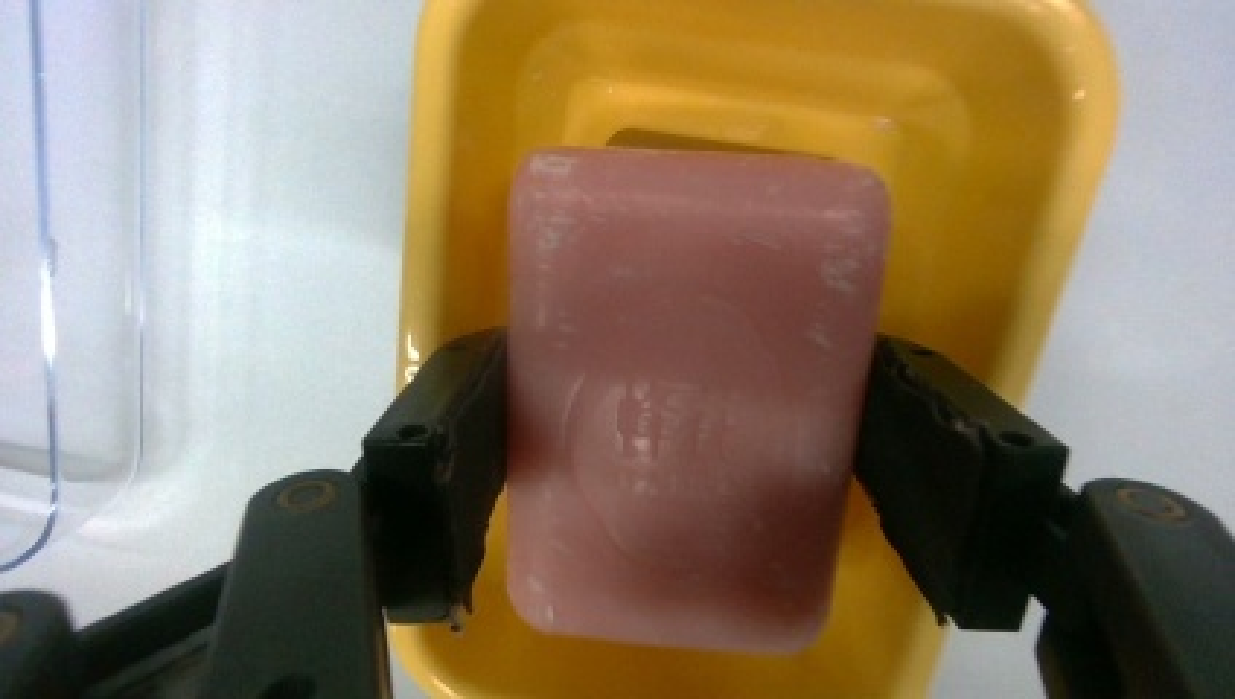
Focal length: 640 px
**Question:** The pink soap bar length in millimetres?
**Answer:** 64 mm, roughly.

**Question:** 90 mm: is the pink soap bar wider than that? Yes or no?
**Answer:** No

